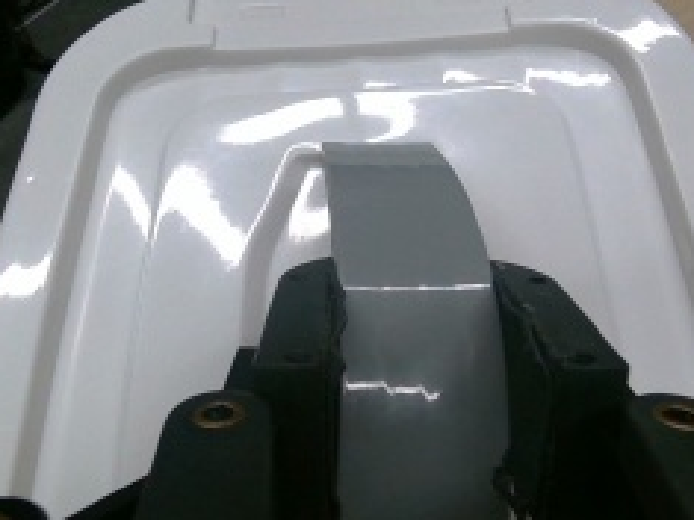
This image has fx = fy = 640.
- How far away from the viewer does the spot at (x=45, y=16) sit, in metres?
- approximately 1.772 metres
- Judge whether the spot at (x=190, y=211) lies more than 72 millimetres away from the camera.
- yep
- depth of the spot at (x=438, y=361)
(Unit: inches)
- approximately 3.6 inches
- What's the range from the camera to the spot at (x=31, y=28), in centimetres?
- approximately 174.7 centimetres
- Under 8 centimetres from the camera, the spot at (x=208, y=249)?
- nope
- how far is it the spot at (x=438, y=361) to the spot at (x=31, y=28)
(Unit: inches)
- approximately 77.5 inches
